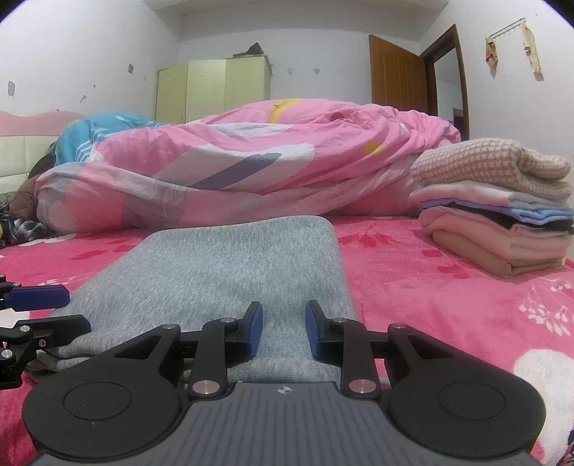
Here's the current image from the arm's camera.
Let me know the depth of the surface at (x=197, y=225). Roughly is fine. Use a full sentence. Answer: The distance between the camera and the surface at (x=197, y=225) comes out to 22 inches.
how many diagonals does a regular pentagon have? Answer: five diagonals
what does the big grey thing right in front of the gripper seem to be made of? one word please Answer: fabric
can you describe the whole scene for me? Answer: it's a bedroom seen from low over a bed with a pink patterned sheet, with black gripper parts along the bottom of the view. a grey cloth-covered thing sits in front, with a bunched-up pink and white cover behind it and a stack of bedding on the right. in the background there are pale walls, a greenish cabinet and a brown door.
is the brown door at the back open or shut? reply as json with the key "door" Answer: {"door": "open"}
